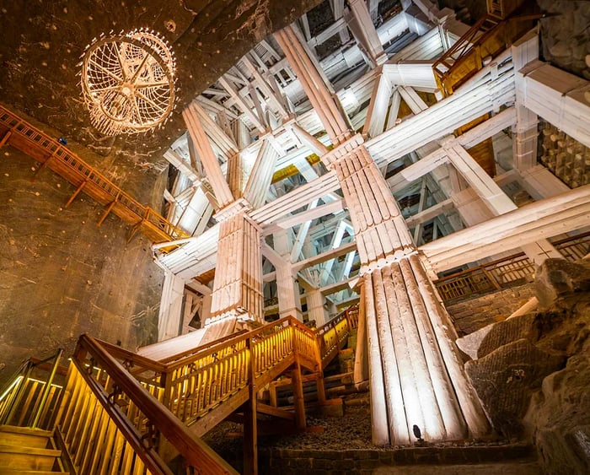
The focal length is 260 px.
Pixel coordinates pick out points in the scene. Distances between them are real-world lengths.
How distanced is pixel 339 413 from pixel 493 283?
6898mm

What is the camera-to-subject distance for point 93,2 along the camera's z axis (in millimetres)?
6746

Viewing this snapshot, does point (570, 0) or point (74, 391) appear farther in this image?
point (570, 0)

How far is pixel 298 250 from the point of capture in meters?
11.3

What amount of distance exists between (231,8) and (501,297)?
11.2m

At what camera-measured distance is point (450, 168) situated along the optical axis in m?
10.0

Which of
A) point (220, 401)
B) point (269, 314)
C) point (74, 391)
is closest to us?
point (74, 391)

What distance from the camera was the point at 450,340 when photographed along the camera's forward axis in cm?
328

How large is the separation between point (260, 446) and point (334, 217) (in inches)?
439

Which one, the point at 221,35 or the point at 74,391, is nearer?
the point at 74,391

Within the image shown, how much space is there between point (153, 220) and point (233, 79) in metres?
6.57

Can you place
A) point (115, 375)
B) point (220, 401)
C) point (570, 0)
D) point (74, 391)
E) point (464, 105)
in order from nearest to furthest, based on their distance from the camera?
point (115, 375) → point (74, 391) → point (220, 401) → point (570, 0) → point (464, 105)

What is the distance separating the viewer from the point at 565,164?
707cm

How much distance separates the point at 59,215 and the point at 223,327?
18.4 ft

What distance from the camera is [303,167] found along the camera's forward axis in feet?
36.2

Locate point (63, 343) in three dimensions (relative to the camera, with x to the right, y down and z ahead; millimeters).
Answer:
(-5412, 2484, 6094)

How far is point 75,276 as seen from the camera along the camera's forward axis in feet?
22.6

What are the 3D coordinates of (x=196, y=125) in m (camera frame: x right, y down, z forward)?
(-3.50, -3.99, 9.27)

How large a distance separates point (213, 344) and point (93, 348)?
5.12 ft

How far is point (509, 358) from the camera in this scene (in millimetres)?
2383

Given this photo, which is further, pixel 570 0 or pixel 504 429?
pixel 570 0

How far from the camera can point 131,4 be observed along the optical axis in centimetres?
697

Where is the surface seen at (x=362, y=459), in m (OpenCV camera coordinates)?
(0.71, 2.34, 2.75)
